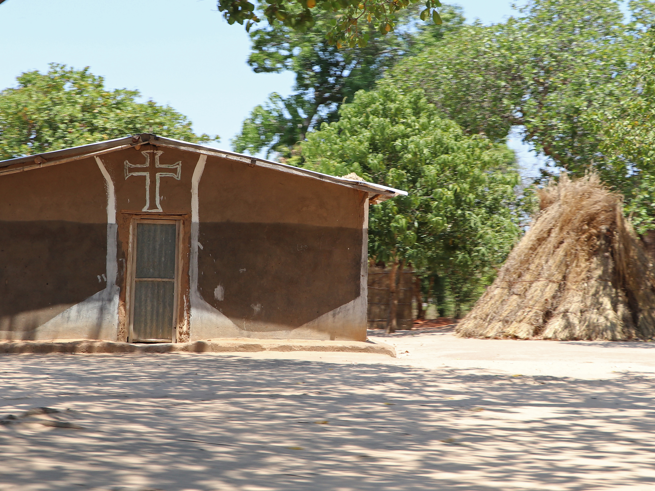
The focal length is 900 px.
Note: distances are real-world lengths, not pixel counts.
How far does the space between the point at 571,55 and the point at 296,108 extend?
1033 centimetres

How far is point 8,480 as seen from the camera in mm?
4264

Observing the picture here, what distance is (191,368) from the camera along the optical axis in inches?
425

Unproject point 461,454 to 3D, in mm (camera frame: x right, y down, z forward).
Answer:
(820, 1293, 5746)

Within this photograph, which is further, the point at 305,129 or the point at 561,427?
the point at 305,129

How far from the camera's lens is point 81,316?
12928 mm

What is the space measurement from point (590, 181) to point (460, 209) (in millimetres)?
4262

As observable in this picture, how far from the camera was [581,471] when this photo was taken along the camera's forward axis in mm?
5343

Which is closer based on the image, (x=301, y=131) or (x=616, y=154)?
(x=616, y=154)

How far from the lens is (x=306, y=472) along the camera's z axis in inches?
197

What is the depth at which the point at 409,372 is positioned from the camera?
429 inches

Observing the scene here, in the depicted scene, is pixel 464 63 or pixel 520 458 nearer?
pixel 520 458

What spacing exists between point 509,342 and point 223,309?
620 cm

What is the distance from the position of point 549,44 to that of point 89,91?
546 inches

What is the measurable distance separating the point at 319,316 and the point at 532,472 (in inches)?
333

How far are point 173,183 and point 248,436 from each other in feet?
25.3

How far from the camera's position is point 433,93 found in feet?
91.8

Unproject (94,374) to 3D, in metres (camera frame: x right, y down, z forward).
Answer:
(-2.55, 1.42, 9.71)

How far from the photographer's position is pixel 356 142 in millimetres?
21880

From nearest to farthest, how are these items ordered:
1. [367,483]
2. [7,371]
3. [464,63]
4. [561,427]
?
1. [367,483]
2. [561,427]
3. [7,371]
4. [464,63]

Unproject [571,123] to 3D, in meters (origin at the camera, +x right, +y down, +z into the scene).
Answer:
(7.00, -3.54, 26.45)

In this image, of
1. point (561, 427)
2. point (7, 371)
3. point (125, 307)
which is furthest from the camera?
point (125, 307)

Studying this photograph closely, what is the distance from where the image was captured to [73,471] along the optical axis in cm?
455
